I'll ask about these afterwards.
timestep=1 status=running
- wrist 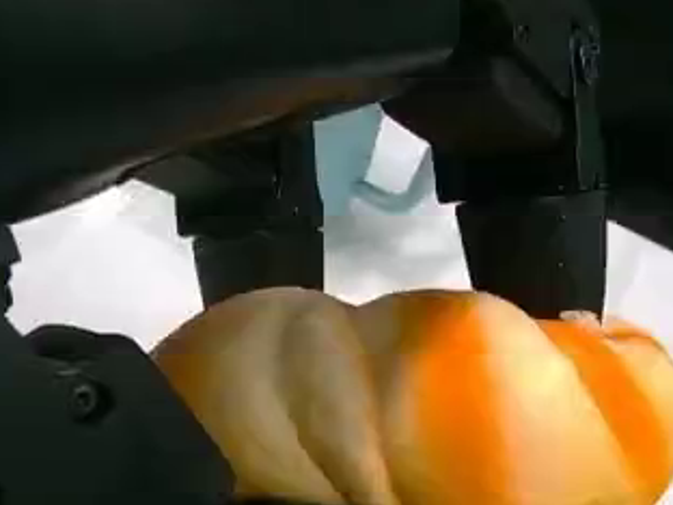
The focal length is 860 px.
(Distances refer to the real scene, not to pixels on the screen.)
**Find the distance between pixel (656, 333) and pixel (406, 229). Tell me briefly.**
About 12 centimetres.

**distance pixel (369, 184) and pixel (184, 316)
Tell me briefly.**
Best guess: 9 centimetres.

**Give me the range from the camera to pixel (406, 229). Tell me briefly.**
I'd estimate 37 centimetres.

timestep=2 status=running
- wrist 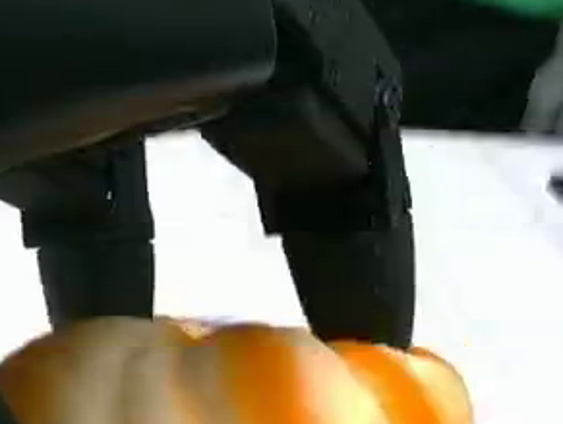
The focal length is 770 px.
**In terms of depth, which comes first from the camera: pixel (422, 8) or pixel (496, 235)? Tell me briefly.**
Pixel (496, 235) is the nearer one.

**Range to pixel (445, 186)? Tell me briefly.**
Roughly 49 centimetres.

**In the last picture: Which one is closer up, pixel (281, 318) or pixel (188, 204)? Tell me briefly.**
Pixel (281, 318) is nearer the lens.

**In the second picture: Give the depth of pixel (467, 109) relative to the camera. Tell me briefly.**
Approximately 78 centimetres.

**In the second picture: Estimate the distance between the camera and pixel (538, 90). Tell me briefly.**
It's roughly 81 centimetres from the lens.

